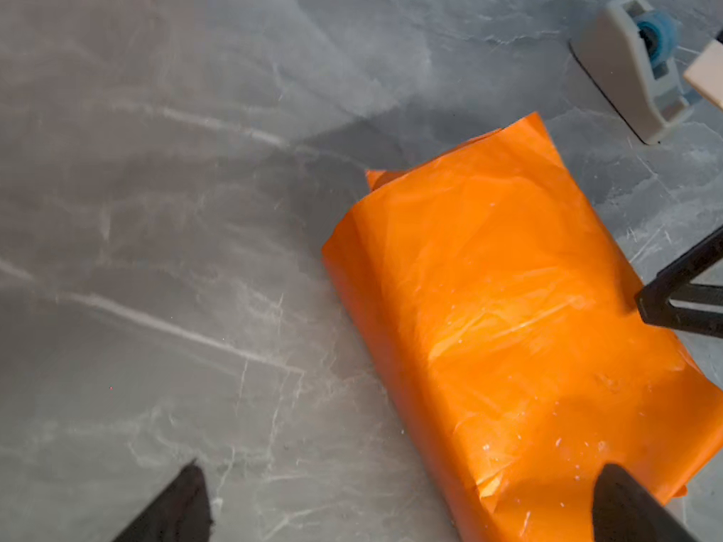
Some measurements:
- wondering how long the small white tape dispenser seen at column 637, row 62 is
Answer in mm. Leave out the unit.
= 111
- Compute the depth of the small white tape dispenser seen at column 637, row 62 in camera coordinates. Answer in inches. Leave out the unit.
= 15.8
